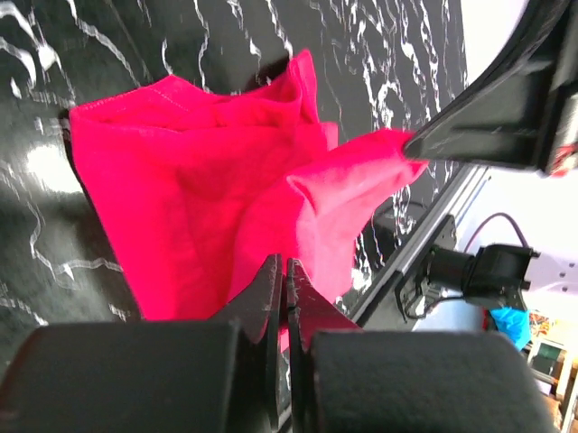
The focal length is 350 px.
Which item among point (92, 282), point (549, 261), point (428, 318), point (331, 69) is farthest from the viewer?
point (428, 318)

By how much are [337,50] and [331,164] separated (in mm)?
196

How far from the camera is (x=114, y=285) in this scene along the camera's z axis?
0.234m

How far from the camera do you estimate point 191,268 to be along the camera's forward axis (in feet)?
0.777

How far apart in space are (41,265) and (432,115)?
510 mm

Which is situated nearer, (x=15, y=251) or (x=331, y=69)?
(x=15, y=251)

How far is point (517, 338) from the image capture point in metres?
0.818

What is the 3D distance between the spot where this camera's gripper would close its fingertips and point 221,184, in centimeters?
12.1

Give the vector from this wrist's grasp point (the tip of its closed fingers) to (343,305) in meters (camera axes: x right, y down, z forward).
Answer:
(0.066, 0.085, 0.278)

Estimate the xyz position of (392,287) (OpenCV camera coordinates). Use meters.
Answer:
(0.147, 0.097, 0.507)

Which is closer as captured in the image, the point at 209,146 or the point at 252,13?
the point at 209,146

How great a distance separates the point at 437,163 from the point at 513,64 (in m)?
0.377

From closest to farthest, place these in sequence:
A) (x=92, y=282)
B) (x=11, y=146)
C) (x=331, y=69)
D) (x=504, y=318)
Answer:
(x=11, y=146) → (x=92, y=282) → (x=331, y=69) → (x=504, y=318)

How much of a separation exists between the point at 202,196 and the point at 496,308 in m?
0.441

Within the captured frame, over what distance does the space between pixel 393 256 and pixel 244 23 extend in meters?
0.360

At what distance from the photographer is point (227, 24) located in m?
0.263

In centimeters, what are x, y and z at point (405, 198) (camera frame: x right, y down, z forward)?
(16.4, -3.1, 50.1)

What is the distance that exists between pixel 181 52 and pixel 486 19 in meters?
0.560

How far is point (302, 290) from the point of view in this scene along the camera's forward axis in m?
0.105

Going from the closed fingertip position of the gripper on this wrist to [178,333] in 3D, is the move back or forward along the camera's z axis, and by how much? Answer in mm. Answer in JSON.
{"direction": "back", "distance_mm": 116}

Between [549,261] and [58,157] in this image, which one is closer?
[58,157]

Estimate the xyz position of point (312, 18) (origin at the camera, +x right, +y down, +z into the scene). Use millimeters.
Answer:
(20, -186, 322)

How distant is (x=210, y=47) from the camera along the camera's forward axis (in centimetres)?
25.6

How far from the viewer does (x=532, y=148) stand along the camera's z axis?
8.41 inches

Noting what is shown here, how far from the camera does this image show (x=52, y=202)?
0.202 m

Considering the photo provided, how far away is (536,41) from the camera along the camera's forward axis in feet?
0.622

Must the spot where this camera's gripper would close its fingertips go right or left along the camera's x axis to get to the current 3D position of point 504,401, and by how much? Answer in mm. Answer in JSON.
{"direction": "right", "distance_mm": 20}
